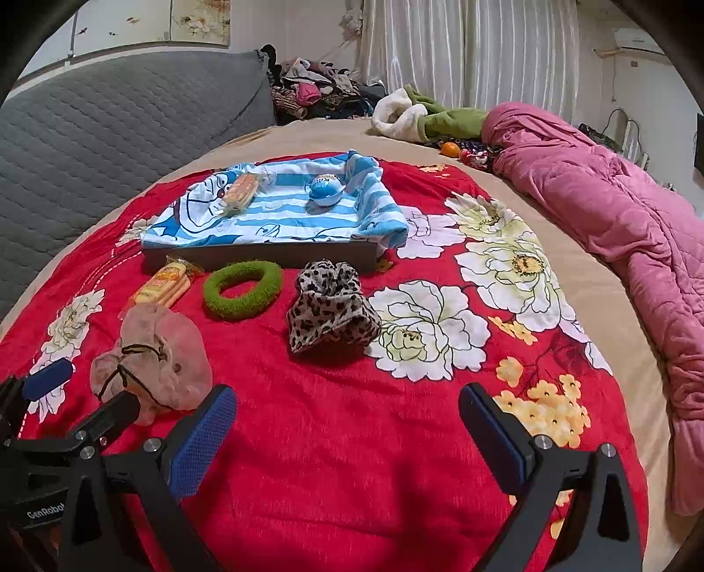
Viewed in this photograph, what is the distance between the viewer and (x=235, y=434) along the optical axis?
5.52 inches

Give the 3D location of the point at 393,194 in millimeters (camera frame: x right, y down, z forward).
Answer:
(70, -184, 408)

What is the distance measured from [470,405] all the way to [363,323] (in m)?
0.079

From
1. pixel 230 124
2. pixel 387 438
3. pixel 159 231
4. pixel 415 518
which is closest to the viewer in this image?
pixel 415 518

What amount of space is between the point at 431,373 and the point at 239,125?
1.466 meters

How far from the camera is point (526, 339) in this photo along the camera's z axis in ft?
0.623

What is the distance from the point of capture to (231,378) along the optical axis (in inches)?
6.73

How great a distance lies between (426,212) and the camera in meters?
0.371

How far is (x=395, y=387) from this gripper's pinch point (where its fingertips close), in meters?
0.053

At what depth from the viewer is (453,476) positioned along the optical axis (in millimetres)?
124

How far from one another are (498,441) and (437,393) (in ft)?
0.305

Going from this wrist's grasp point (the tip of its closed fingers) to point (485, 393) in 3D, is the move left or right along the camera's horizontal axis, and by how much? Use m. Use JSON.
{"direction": "right", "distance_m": 0.052}

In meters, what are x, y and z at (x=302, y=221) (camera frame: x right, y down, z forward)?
(-0.062, -0.112, 0.338)

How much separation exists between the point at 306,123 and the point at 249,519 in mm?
1539

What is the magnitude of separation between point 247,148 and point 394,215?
806 mm

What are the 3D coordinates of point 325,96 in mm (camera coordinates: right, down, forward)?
(-159, -1407, 1393)

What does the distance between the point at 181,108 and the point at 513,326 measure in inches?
48.95

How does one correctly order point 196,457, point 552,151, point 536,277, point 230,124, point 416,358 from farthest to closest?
point 230,124 → point 552,151 → point 536,277 → point 416,358 → point 196,457

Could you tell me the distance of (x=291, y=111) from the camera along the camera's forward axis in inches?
54.22

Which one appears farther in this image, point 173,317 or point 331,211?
point 331,211

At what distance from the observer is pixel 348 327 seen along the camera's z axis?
0.161 m

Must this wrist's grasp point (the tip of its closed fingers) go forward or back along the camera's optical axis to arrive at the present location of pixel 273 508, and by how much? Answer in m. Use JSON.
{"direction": "back", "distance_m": 0.018}

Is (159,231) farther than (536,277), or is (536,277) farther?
(159,231)

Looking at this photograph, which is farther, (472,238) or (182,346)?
(472,238)

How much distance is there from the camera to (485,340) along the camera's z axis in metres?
0.188

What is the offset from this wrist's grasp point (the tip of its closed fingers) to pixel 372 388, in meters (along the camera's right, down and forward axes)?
(0.014, 0.016, 0.041)

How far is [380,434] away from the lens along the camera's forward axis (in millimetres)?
148
